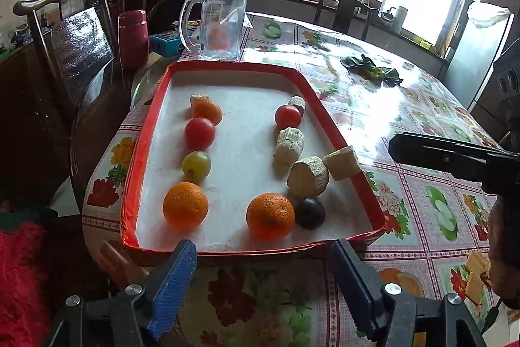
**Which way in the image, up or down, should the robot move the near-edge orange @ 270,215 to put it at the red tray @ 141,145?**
Up

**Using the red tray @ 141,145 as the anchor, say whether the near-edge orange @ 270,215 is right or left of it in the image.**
Right

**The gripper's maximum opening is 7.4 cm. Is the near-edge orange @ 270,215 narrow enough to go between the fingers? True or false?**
True

